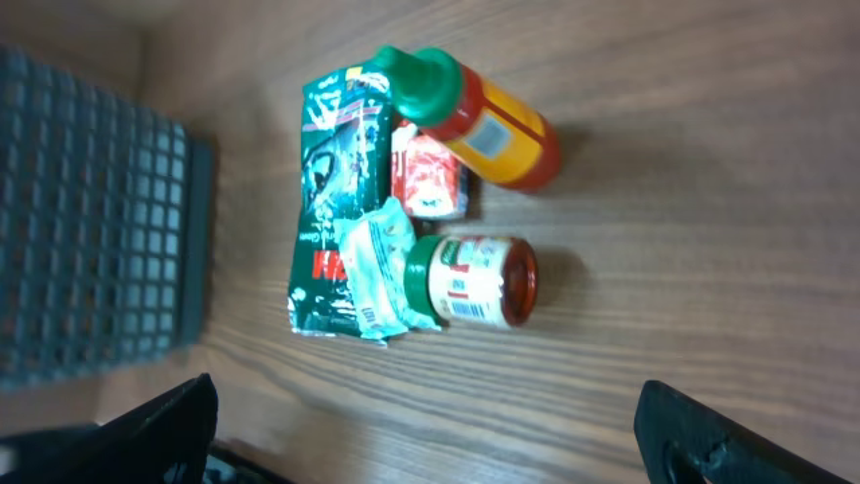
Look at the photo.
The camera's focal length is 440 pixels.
The sauce bottle seen at (493, 132) lies to the gripper's right.
To reach the jar seen at (470, 274), the hand has to go right.
Depth-wise, along the approach, the sauce bottle seen at (493, 132) lies in front of the fingers by 192 mm.
In the gripper's forward direction, the gap from the tips to the jar seen at (470, 274) measures 190 mm.
From the wrist cam's viewpoint, getting the tool on the sauce bottle seen at (493, 132) means going up.
